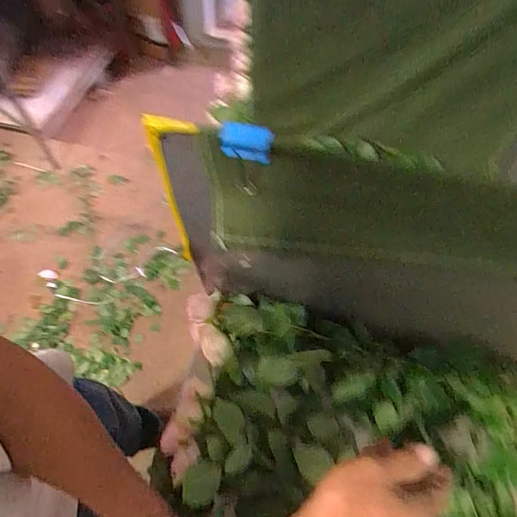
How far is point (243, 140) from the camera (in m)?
0.23
